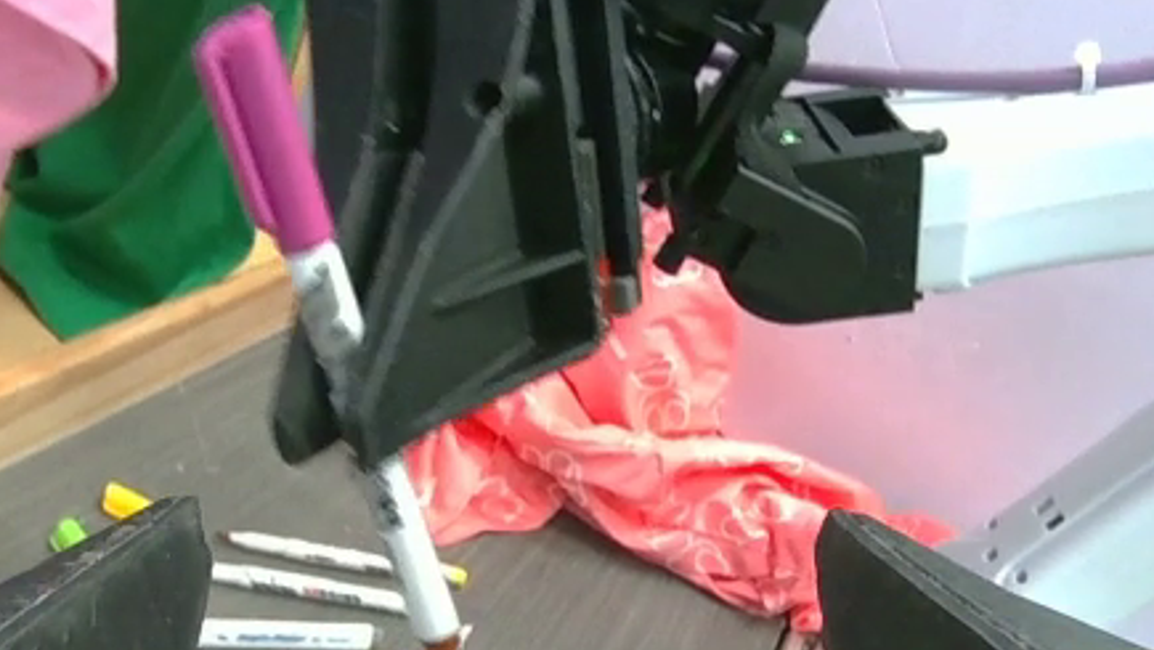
Operator: Compute the depth of the purple cap @ <240, 59> in camera coordinates.
Robot: From the viewpoint of this photo, the purple cap @ <240, 59> is 17.1 cm away.
Operator: need width of the purple cap @ <240, 59>
Robot: A grasp on the purple cap @ <240, 59> requires a jaw opening of about 1.3 cm.
Operator: Can you estimate how long the purple cap @ <240, 59> is?
Robot: The object referred to as the purple cap @ <240, 59> is roughly 4.0 cm long.
Operator: What's the 3D distance the yellow cap @ <115, 494> to the purple cap @ <240, 59>?
Robot: Taking depth into account, the yellow cap @ <115, 494> and the purple cap @ <240, 59> are 39.6 cm apart.
Operator: Find the distance between the yellow cap @ <115, 494> and the camera.
Robot: The z-distance from the camera to the yellow cap @ <115, 494> is 51.9 cm.
